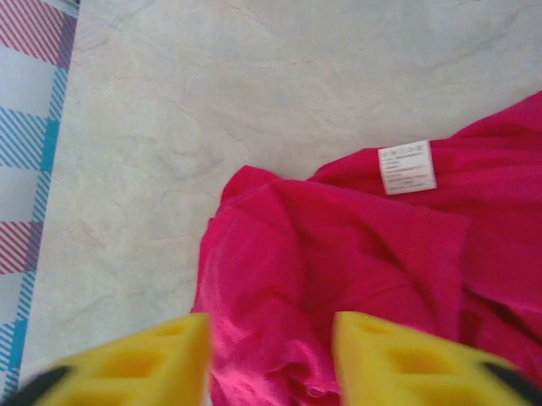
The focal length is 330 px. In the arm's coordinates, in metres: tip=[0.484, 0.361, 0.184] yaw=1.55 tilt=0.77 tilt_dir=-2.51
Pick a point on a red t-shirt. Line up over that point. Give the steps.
Red t-shirt: at (356, 279)
Spot straight below the gripper: (365, 288)
Gap right in the picture ≈ -0.006 m
Gap up in the picture ≈ 0.004 m
Picture right, in the arm's axes = (cos(yaw), sin(yaw)) = (cos(1.55), sin(1.55)) = (0.021, 1.000)
Picture up, in the arm's axes = (-sin(yaw), cos(yaw)) = (-1.000, 0.021)
Move = gap right · picture right + gap up · picture up = -0.006 · (0.021, 1.000) + 0.004 · (-1.000, 0.021) = (-0.004, -0.006) m
Target = tip + move = (0.484, 0.361) + (-0.004, -0.006) = (0.480, 0.355) m
Distance to move = √((-0.004)² + (-0.006)²) = 0.007 m
Lined up before moving (within 0.02 m)? 0.007 < 0.02, so yes
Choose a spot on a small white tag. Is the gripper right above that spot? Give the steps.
Small white tag: at (406, 167)
Spot straight below the gripper: (365, 288)
Gap right in the picture ≈ 0.020 m
Gap up in the picture ≈ 0.070 m
Picture right, in the arm's axes = (cos(yaw), sin(yaw)) = (cos(1.55), sin(1.55)) = (0.021, 1.000)
Picture up, in the arm's axes = (-sin(yaw), cos(yaw)) = (-1.000, 0.021)
Move = gap right · picture right + gap up · picture up = 0.020 · (0.021, 1.000) + 0.070 · (-1.000, 0.021) = (-0.070, 0.021) m
Target = tip + move = (0.484, 0.361) + (-0.070, 0.021) = (0.414, 0.382) m
Distance to move = √((-0.070)² + 0.021²) = 0.073 m
Lined up (within 0.02 m)? 0.073 ≥ 0.02, so no
